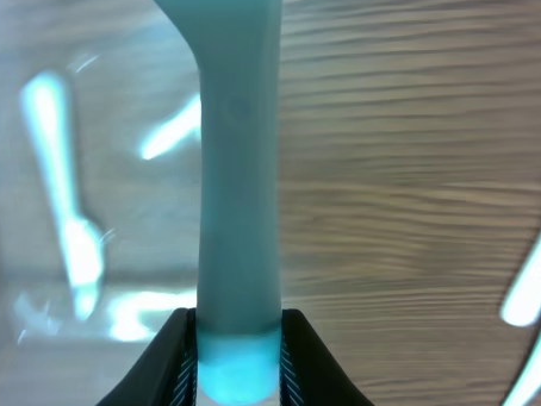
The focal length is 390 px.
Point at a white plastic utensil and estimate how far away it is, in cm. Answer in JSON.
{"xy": [44, 98], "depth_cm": 25.2}
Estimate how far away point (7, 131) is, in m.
0.259
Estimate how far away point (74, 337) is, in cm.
30.5
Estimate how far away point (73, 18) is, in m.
0.239
